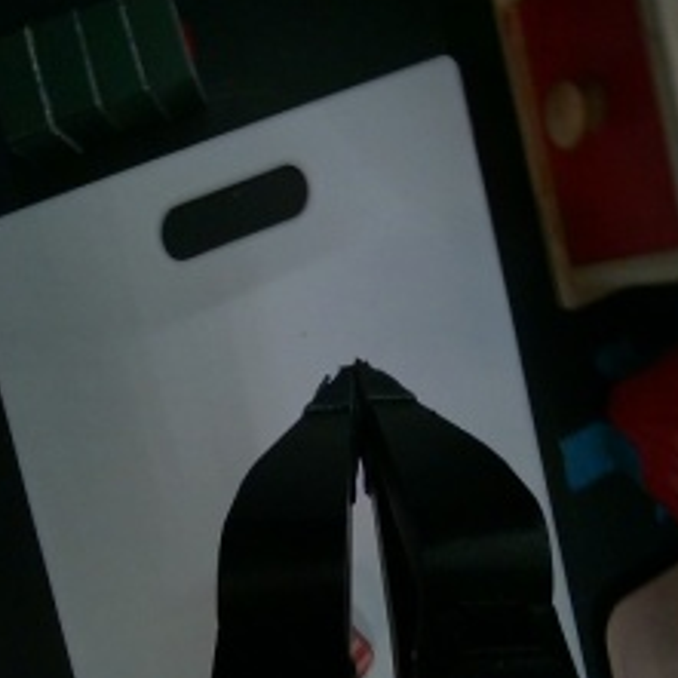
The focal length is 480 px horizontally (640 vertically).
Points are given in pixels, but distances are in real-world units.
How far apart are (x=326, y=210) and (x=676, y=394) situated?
189 mm

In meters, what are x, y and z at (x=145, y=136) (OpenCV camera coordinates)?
(-0.105, -0.082, 0.258)

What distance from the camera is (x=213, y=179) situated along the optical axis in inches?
10.29

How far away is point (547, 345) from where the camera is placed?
0.285 metres

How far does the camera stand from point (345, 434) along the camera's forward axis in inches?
3.94

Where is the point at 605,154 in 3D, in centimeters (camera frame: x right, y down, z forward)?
(12.6, -6.5, 22.6)

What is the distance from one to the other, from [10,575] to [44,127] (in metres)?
0.172

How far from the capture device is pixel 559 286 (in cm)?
27.6

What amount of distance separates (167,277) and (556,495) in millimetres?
242

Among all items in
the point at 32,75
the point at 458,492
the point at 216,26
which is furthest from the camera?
the point at 216,26

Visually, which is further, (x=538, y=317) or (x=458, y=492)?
(x=538, y=317)

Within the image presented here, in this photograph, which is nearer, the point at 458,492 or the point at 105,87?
the point at 458,492

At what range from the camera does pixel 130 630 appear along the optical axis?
256 millimetres

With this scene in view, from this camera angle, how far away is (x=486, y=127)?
280 mm

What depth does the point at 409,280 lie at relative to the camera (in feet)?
0.897

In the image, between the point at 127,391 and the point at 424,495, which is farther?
the point at 127,391

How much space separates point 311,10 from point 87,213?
0.149 metres

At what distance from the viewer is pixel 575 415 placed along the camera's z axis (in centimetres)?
28.7

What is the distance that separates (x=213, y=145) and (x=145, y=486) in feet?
0.468

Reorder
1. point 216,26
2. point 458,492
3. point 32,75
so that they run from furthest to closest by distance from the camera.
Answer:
1. point 216,26
2. point 32,75
3. point 458,492

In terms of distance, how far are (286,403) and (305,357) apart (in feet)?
0.070

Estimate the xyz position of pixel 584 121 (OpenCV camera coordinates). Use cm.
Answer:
(11.4, -7.6, 22.3)

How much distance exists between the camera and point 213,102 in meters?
0.262
